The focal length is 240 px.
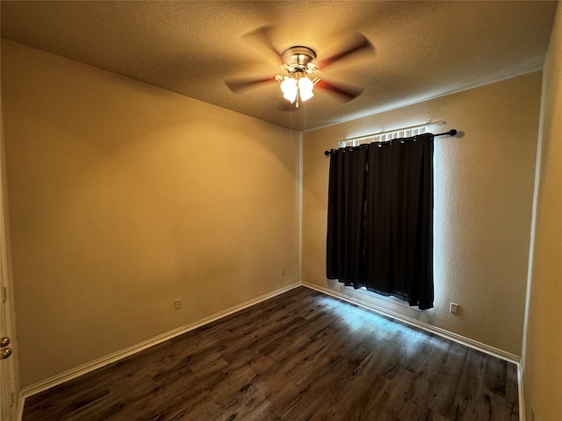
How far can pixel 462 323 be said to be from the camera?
2.33 metres

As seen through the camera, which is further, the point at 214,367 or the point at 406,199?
the point at 406,199

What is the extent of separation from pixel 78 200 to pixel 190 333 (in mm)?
1653

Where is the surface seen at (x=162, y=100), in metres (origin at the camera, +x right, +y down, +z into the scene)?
(-1.15, -1.08, 2.30)

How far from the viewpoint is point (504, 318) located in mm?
2107

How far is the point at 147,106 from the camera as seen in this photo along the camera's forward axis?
2.21 metres

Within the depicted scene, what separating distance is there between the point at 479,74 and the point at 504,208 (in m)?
1.17

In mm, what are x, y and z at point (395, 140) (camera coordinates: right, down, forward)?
(1276, -777, 2623)

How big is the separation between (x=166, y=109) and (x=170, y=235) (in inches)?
49.6

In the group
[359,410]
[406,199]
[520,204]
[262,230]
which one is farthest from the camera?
[262,230]

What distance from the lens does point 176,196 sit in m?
2.43

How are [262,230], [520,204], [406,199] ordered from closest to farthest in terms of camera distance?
[520,204], [406,199], [262,230]

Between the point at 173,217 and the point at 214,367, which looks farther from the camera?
the point at 173,217

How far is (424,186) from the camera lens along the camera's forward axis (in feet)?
7.98

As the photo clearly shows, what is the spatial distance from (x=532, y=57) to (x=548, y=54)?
0.15m

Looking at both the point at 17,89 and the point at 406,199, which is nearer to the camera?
the point at 17,89

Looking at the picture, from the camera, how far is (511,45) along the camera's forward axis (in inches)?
62.2

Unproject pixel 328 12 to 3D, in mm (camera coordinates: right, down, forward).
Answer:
(269, -1112, 1323)

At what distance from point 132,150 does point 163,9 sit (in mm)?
1218

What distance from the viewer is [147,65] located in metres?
1.90

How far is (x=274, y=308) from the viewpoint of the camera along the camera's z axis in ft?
10.00

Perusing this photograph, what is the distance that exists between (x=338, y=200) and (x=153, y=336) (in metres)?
2.62

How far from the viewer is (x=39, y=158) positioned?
5.63ft
